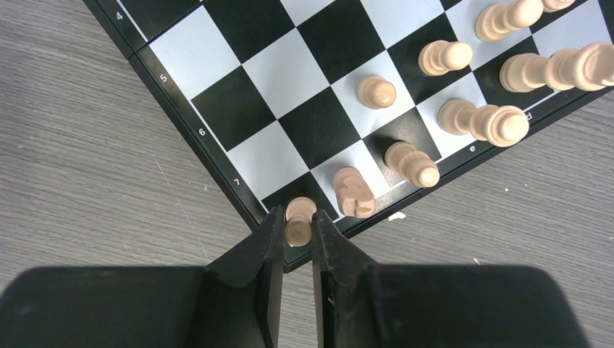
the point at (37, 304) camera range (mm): 31
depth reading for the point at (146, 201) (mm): 188
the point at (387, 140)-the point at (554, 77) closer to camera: point at (554, 77)
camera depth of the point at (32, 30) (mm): 162
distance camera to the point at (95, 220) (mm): 191
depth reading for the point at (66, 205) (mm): 188
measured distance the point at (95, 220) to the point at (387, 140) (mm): 180
